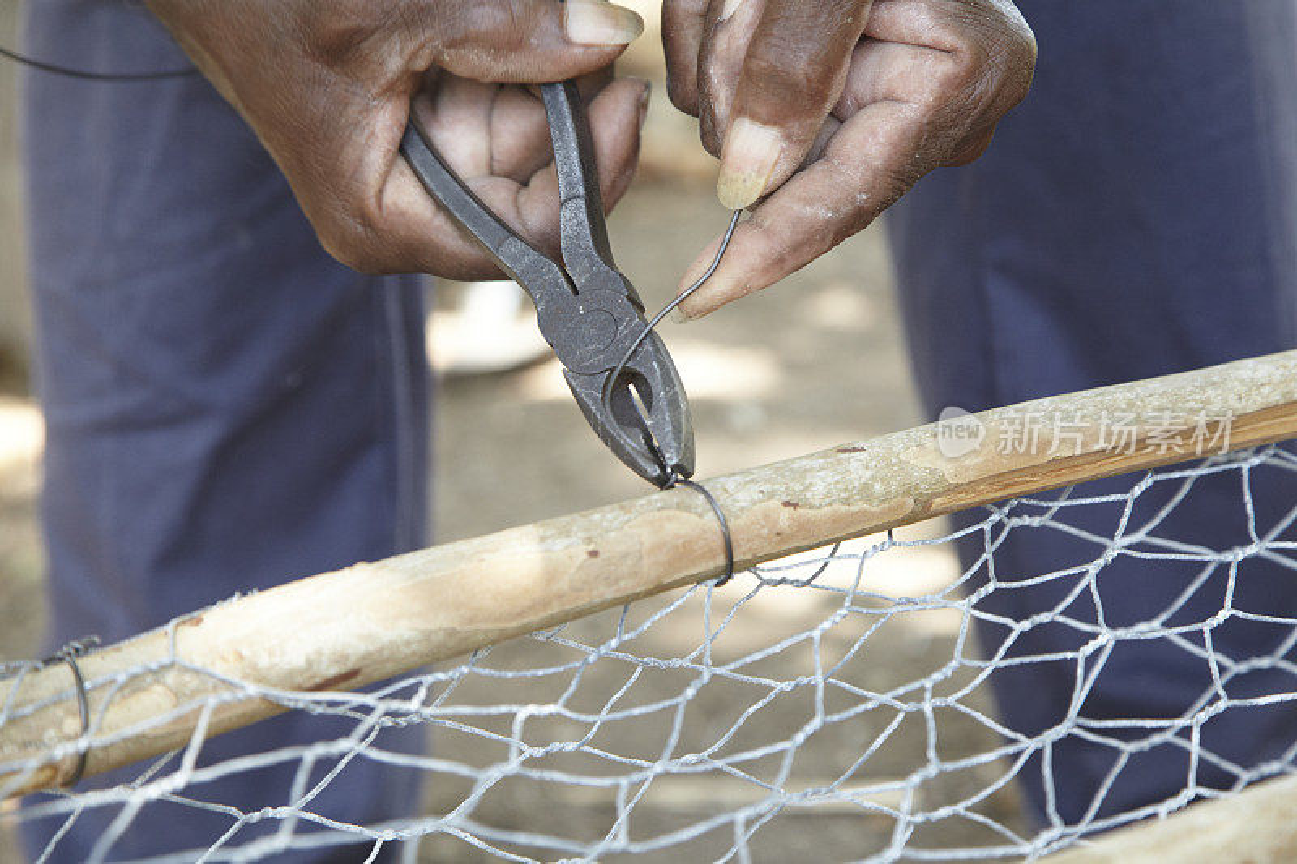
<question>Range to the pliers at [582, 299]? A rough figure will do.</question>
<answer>62 cm</answer>
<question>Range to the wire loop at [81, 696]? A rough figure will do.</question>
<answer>51 cm</answer>
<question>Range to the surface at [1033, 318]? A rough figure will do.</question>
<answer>88 cm</answer>
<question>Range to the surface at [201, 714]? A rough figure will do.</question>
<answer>51 cm</answer>
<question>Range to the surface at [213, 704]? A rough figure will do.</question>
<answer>51 cm</answer>
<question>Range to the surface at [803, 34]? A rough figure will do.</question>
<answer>60 cm</answer>
